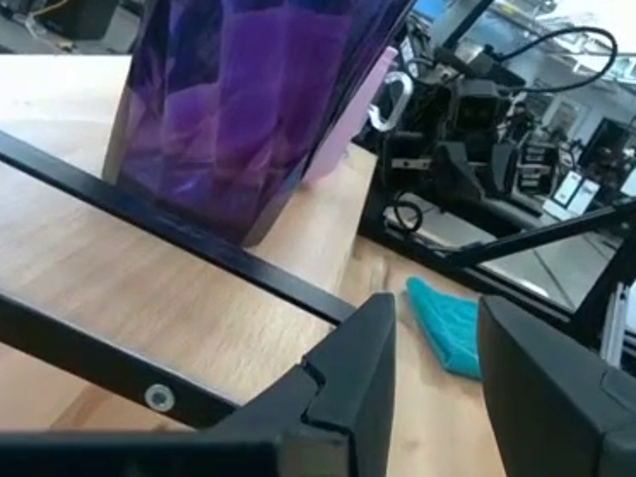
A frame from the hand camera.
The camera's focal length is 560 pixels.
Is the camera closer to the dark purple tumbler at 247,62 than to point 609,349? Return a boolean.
True
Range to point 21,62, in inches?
11.8
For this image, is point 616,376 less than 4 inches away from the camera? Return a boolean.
True
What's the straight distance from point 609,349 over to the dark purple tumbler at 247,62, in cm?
65.4
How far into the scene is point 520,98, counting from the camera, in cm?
53.9
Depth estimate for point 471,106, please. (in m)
0.548
